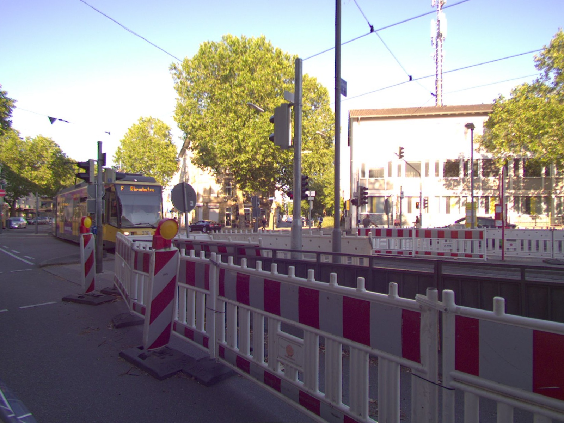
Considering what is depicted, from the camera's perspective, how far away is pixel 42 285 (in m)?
7.51

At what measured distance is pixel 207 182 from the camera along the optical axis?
5342cm

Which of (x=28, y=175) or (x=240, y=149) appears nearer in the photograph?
(x=240, y=149)

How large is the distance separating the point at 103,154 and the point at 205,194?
4495 centimetres

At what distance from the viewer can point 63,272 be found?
359 inches

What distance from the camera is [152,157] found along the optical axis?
183 feet

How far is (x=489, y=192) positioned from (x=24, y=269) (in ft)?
127

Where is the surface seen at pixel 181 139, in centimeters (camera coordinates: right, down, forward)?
(-1083, -755, 3744)

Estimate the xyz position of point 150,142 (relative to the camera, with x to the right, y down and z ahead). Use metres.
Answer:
(-21.54, -10.98, 57.06)

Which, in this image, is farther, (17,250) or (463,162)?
(463,162)

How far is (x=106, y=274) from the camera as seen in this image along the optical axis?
898 centimetres

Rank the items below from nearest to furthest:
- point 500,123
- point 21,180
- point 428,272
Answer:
point 428,272
point 500,123
point 21,180

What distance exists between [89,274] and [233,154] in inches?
1078

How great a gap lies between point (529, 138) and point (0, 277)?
1243 inches

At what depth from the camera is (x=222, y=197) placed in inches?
2096

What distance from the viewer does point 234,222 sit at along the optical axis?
173 feet

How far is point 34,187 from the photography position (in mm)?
62514

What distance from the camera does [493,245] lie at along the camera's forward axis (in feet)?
40.0

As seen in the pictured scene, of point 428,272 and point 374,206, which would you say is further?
point 374,206

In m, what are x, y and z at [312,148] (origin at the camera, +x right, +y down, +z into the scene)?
(3.82, -7.80, 44.61)

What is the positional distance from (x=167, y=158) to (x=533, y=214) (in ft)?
163

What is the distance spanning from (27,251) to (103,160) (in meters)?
9.87

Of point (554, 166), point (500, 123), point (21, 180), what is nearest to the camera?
point (500, 123)
